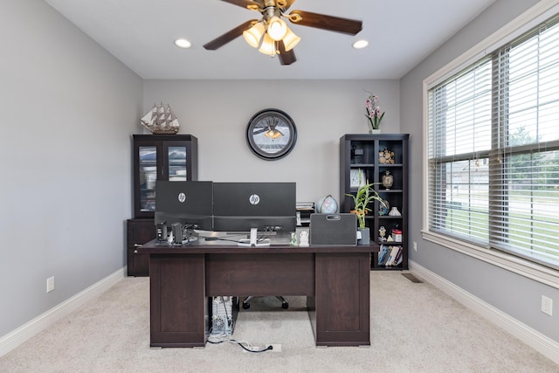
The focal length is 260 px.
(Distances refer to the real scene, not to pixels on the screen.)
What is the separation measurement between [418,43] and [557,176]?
1.95m

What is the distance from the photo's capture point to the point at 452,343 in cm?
201

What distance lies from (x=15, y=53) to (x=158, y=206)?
1.59m

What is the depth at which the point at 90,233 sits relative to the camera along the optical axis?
2.86m

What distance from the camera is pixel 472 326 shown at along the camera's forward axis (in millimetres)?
2256

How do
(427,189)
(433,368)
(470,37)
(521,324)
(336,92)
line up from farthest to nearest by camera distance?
(336,92) > (427,189) > (470,37) > (521,324) > (433,368)

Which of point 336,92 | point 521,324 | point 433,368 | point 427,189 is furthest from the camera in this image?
point 336,92

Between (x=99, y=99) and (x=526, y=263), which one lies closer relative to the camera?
(x=526, y=263)

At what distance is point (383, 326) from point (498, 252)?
1.21 m

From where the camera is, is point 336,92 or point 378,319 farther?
point 336,92

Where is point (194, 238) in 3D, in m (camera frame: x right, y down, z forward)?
(-0.69, 0.42, 2.14)

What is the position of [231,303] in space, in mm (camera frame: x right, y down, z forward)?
(-393, 948, 2143)

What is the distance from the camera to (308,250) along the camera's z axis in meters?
1.89

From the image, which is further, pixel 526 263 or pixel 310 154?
pixel 310 154

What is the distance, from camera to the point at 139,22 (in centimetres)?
257

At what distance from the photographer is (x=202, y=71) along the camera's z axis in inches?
146

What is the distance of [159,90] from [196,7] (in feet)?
6.56

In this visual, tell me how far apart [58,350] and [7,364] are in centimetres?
27

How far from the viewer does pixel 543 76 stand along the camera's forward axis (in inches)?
77.0

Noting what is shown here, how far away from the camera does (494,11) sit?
2.31 meters

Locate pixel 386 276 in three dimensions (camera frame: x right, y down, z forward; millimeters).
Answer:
(1411, 1186, 3486)

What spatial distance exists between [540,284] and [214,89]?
4192 mm

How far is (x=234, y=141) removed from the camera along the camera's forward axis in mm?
4051
